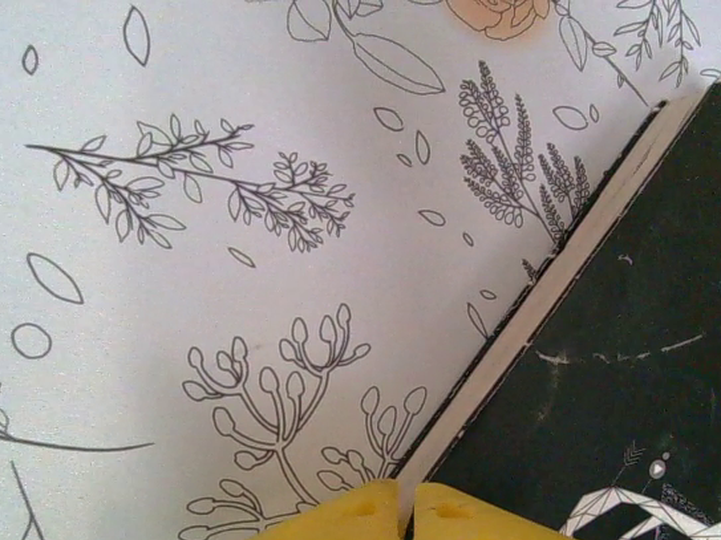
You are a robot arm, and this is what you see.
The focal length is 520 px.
Up or down from the gripper's aim in the wrist cam: how far to the book, in cm?

Just 1.0 centimetres up.

Left or right of the gripper: the book?

For the book, it's right.

Along the approach direction, how far must the gripper still advance to reach the book, in cm?

Something like 1.5 centimetres.

